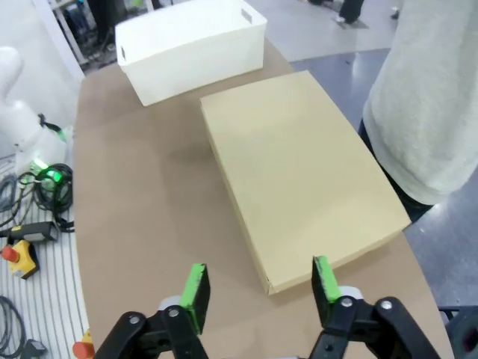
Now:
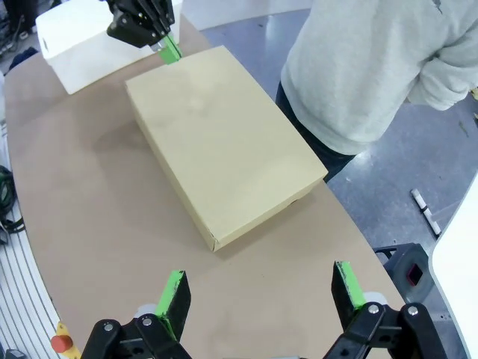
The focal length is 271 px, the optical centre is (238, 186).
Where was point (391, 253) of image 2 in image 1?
[453, 314]
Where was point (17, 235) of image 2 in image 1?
[68, 235]
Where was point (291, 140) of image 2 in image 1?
[374, 181]
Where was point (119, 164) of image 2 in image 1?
[185, 184]
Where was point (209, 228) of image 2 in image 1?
[268, 270]
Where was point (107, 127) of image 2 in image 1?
[177, 144]
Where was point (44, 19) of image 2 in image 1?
[124, 27]
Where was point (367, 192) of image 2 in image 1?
[439, 247]
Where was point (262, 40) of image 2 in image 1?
[347, 77]
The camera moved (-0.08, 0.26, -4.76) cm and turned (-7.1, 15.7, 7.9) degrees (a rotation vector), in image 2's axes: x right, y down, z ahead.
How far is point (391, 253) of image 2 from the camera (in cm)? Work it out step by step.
In image 1: (453, 314)
Lens distortion: too large to triangulate
Depth ≈ 130.9 cm
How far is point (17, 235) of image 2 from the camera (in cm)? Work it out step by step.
In image 1: (68, 235)
Lens distortion: too large to triangulate
Depth ≈ 53.7 cm
